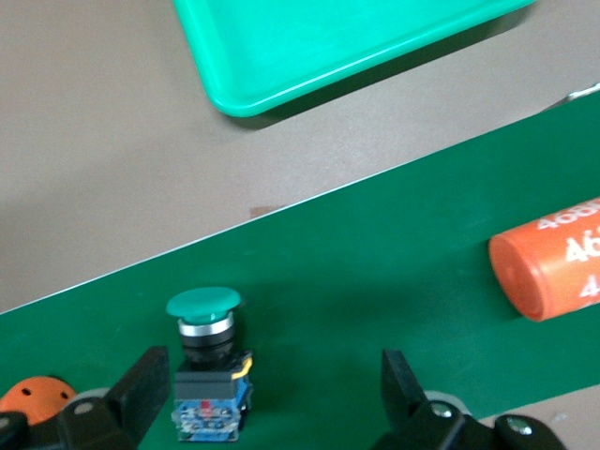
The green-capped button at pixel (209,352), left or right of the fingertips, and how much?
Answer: 1.4 inches to the left.
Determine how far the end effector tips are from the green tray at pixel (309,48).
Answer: 8.9 inches.
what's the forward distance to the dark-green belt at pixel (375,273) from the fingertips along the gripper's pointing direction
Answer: 1.7 inches.
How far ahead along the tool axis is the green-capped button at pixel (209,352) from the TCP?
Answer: 0.7 inches.
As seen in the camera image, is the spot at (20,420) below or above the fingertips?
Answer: Below.
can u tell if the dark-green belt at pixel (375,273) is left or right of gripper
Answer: Right.
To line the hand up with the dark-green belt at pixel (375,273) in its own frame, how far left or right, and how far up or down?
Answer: 2.1 inches to the right, then 1.1 inches up.
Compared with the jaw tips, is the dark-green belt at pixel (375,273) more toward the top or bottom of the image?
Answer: Top.
